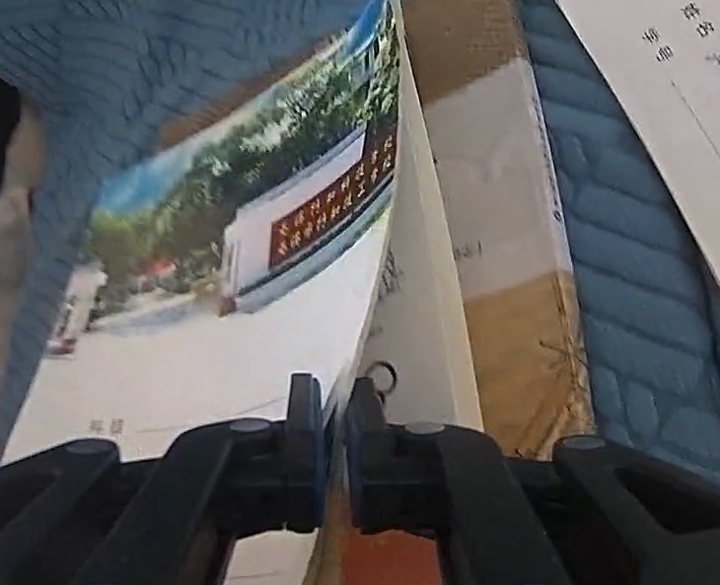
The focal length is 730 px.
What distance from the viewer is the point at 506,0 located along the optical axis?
231mm

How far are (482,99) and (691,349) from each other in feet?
0.34

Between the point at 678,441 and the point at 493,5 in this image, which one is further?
the point at 493,5

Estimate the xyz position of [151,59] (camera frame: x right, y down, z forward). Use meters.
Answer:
(-0.108, -0.120, 0.356)

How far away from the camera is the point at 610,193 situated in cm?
19.4

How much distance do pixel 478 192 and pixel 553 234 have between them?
0.03 m

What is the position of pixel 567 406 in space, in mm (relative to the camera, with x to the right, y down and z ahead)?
(52, 29, 179)

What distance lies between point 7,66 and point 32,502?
377 mm

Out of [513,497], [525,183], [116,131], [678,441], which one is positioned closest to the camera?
[513,497]

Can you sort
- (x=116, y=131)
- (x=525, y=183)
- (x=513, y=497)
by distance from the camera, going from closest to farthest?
(x=513, y=497) → (x=525, y=183) → (x=116, y=131)

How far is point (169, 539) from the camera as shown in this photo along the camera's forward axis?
69 mm

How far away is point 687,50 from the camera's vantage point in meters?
0.19

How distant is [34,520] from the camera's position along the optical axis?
0.228ft

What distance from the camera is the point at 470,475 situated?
86 mm

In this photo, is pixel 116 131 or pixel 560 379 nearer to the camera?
pixel 560 379

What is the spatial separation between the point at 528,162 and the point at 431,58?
0.06 meters

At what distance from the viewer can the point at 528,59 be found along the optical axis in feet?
0.73

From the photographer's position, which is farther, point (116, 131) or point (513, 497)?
point (116, 131)

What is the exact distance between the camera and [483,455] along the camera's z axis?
0.304 ft

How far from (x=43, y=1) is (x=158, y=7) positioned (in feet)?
0.22

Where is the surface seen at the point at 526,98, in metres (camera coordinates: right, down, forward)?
(0.051, -0.059, 0.215)

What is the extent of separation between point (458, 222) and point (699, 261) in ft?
0.24

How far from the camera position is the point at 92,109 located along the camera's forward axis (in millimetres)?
388
